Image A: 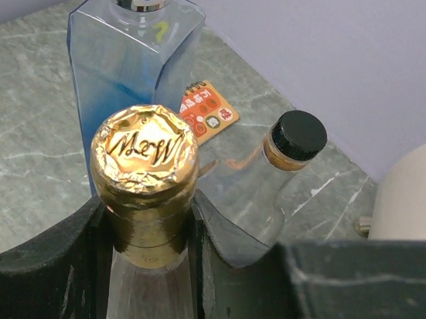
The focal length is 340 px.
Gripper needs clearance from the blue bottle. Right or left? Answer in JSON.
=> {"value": "right"}
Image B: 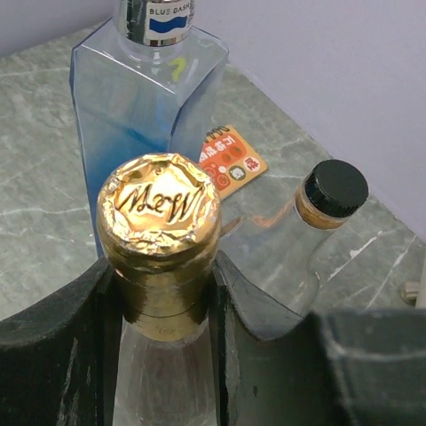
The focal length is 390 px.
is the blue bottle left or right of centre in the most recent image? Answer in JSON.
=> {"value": "left"}
